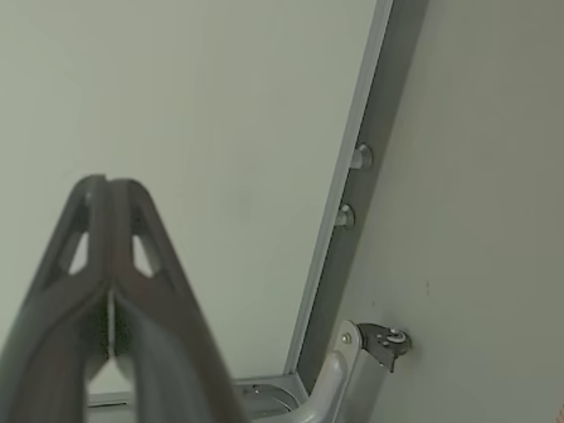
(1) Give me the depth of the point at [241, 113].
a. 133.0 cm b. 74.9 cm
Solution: b.
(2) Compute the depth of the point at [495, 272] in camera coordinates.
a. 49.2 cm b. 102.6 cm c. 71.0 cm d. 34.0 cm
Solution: c.
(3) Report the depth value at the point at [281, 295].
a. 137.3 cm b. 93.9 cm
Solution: b.
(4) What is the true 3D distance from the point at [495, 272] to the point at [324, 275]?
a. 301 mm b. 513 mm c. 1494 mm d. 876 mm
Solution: a.
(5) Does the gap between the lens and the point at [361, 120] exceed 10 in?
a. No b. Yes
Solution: b.
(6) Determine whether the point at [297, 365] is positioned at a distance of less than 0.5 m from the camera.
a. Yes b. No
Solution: b.
